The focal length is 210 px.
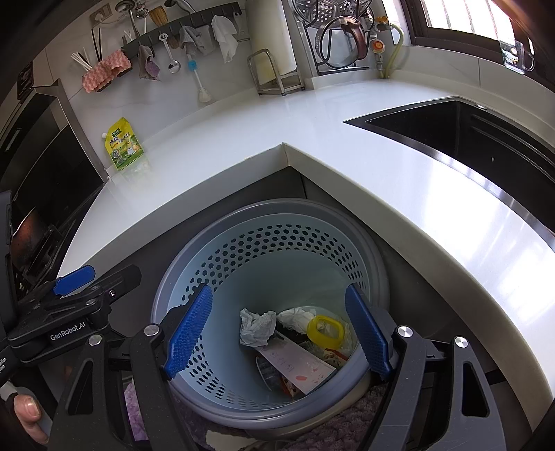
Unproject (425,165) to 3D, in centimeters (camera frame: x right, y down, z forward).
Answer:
(13.7, -6.7, 15.6)

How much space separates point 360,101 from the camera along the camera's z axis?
33.6cm

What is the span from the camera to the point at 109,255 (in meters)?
0.24

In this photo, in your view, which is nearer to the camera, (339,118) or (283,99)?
(339,118)

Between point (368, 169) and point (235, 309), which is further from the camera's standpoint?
point (235, 309)

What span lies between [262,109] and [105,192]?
513mm

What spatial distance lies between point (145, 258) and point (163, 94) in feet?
2.12

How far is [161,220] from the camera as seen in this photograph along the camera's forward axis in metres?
0.25

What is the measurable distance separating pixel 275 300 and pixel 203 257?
0.19 meters

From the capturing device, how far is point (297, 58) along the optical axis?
47.7 cm

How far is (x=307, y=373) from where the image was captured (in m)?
0.25

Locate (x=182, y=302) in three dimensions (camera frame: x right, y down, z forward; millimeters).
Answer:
(-133, 91, 266)

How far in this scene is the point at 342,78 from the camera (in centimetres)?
51.5

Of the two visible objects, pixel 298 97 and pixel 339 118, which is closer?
pixel 339 118

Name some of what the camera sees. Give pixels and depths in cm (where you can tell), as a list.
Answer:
- wrapper [298, 364]: 27.4 cm
- wall rail [180, 24]
- black sink [451, 132]
- tissue [256, 326]: 34.0 cm
- cap [324, 329]: 35.9 cm

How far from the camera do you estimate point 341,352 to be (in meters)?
0.31

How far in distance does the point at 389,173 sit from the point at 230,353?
35.0 centimetres

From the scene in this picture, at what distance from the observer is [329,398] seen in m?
0.11
